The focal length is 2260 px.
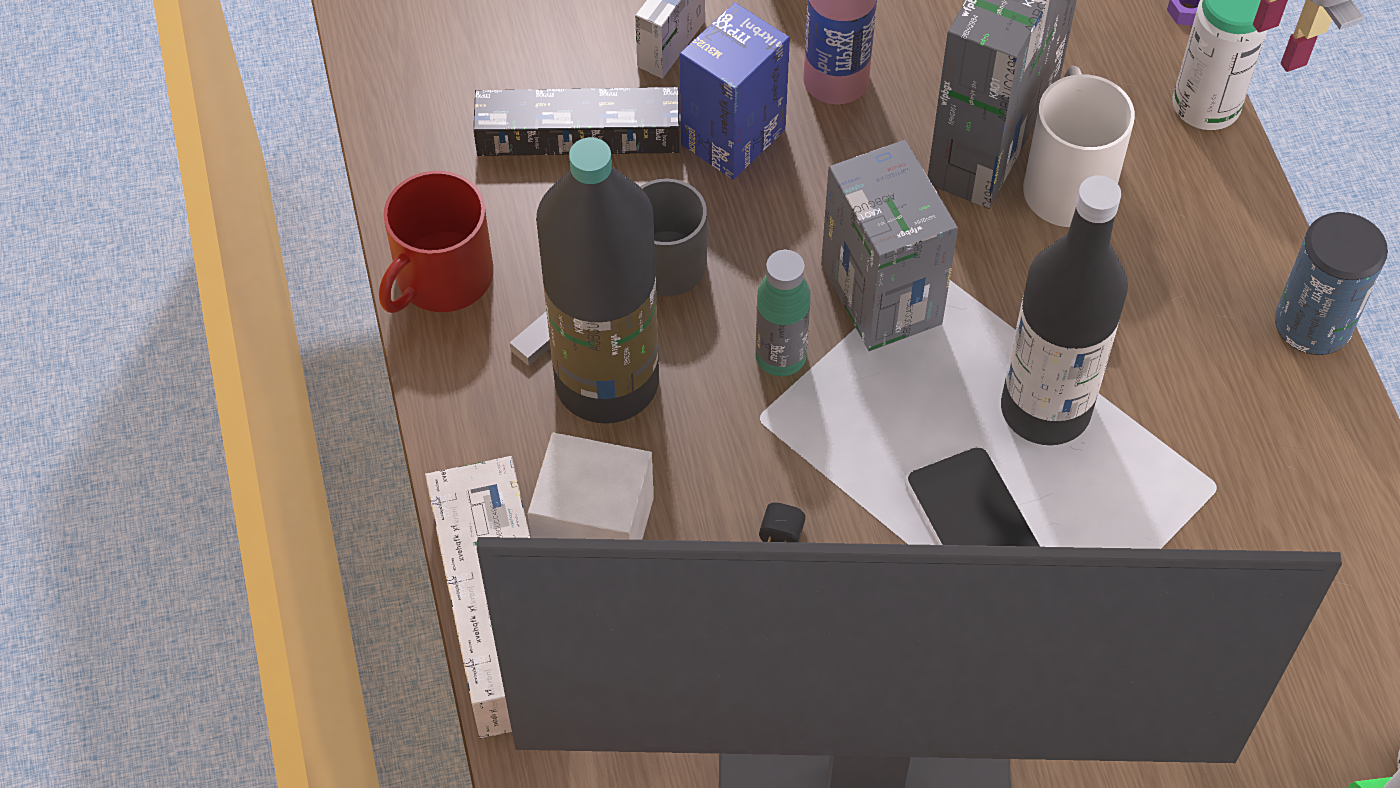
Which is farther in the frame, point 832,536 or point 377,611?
point 377,611

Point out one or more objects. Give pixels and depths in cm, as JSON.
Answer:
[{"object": "box", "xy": [591, 491], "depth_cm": 175.6}]

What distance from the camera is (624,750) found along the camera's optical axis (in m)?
1.598

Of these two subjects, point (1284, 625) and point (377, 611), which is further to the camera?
point (377, 611)

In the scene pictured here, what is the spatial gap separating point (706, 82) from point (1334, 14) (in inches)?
22.16

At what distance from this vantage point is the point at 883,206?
1.811 metres

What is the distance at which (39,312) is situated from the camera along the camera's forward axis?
267.8 centimetres

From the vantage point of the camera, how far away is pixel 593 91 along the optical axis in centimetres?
200.6

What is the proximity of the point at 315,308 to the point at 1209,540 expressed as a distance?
1.239 metres

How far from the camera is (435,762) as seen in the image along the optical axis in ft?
7.828

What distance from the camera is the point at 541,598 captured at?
1388 mm

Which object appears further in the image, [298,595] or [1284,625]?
[298,595]

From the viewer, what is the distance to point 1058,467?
6.077 ft

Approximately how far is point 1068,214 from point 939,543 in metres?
0.339

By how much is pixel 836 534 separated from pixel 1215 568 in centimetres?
52.6

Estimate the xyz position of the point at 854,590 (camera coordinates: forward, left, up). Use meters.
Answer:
(1.369, -0.093, -0.119)

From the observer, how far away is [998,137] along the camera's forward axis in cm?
190.0

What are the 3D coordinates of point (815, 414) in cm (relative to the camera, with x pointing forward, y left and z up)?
(187.9, -9.6, -1.7)
